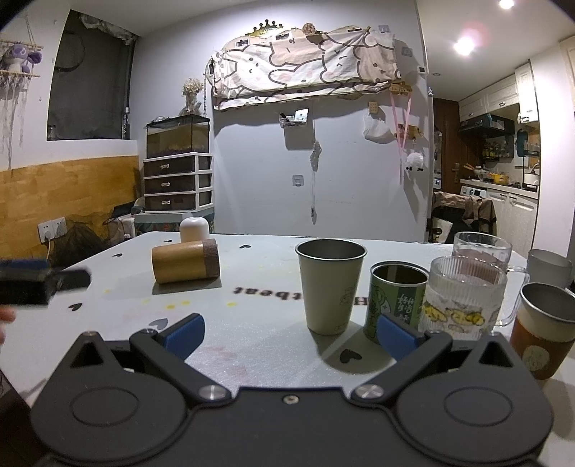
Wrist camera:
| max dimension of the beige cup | 12 centimetres |
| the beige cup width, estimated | 7 centimetres |
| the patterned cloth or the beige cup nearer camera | the beige cup |
